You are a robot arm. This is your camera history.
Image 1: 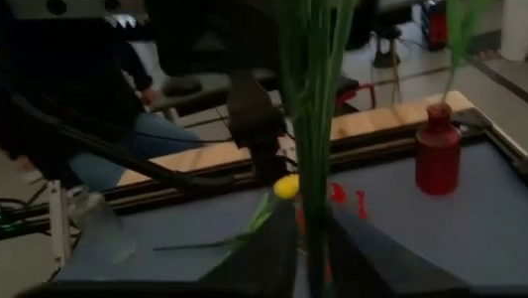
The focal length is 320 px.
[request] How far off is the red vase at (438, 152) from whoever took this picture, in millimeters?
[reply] 411 mm
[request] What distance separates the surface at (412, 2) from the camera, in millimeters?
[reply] 785 mm
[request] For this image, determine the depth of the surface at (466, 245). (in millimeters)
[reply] 369 mm
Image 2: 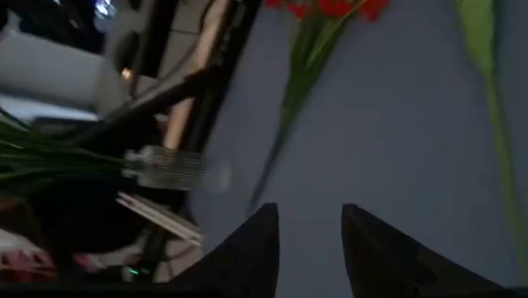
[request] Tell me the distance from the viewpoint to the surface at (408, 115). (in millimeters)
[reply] 243 mm
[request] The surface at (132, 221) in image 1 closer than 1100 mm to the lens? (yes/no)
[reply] Yes
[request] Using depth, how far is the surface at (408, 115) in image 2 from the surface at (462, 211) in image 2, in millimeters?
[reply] 80 mm
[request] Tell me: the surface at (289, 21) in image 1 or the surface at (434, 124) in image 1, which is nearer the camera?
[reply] The surface at (289, 21) in image 1
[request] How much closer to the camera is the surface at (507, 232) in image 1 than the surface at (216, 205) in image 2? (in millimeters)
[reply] 105 mm
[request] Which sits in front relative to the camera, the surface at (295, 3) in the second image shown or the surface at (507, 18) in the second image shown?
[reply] The surface at (507, 18) in the second image shown
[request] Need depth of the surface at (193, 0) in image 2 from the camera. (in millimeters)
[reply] 685 mm
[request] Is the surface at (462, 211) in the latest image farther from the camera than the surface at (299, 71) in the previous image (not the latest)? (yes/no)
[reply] Yes
